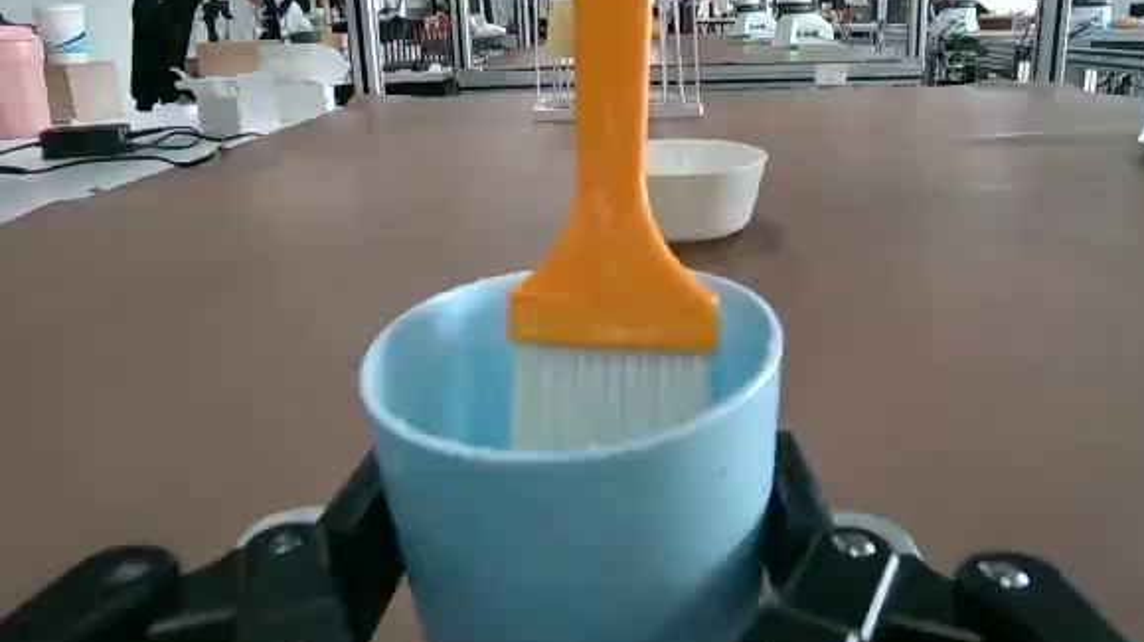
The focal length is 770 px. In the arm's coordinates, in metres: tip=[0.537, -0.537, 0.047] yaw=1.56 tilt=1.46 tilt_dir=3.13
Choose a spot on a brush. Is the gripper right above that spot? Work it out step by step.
Brush: at (607, 220)
Where the gripper would land: (595, 456)
Offset right in the picture ≈ 0.006 m
Offset up in the picture ≈ -0.014 m (measured parallel to the ground, though from here the point appears above the landing spot)
Picture right, in the arm's axes = (cos(yaw), sin(yaw)) = (cos(1.56), sin(1.56)) = (0.011, 1.000)
Picture up, in the arm's axes = (-sin(yaw), cos(yaw)) = (-1.000, 0.011)
Move = offset right · picture right + offset up · picture up = 0.006 · (0.011, 1.000) + (-0.014) · (-1.000, 0.011) = (0.014, 0.006) m
Target = tip + move = (0.537, -0.537) + (0.014, 0.006) = (0.551, -0.531) m
Distance to move = √(0.014² + 0.006²) = 0.015 m
Lined up (within 0.02 m)? 0.015 < 0.02, so yes
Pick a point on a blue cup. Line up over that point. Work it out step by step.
Blue cup: at (572, 506)
Where the gripper would land: (595, 456)
Offset right in the picture ≈ 0.002 m
Offset up in the picture ≈ -0.050 m
Picture right, in the arm's axes = (cos(yaw), sin(yaw)) = (cos(1.56), sin(1.56)) = (0.011, 1.000)
Picture up, in the arm's axes = (-sin(yaw), cos(yaw)) = (-1.000, 0.011)
Move = offset right · picture right + offset up · picture up = 0.002 · (0.011, 1.000) + (-0.050) · (-1.000, 0.011) = (0.050, 0.001) m
Target = tip + move = (0.537, -0.537) + (0.050, 0.001) = (0.587, -0.536) m
Distance to move = √(0.050² + 0.001²) = 0.050 m
Lined up before moving (within 0.02 m)? 0.050 ≥ 0.02, so no
